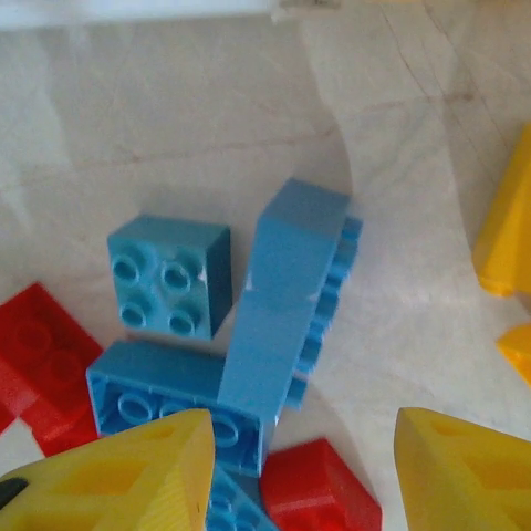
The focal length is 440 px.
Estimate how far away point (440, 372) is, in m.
0.14
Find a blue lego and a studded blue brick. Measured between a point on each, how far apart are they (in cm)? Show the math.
Blue lego: at (172, 273), depth ≈ 12.5 cm
Studded blue brick: at (304, 249), depth ≈ 10.1 cm
Offset in the image plane ≈ 3.8 cm
Depth offset = 12.5 − 10.1 = 2.4 cm
Total distance = √(offset in the image plane² + depth offset²) = √(3.8² + 2.4²) = 4.5 cm
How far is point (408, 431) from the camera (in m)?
0.08
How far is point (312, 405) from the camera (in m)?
0.16
